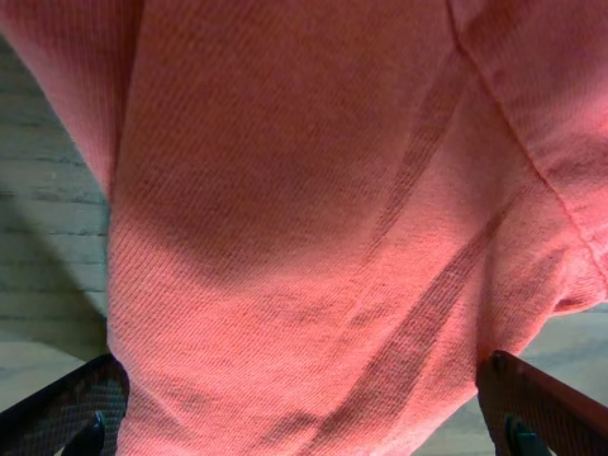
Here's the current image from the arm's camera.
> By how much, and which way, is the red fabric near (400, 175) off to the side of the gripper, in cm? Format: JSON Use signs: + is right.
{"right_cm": 2}
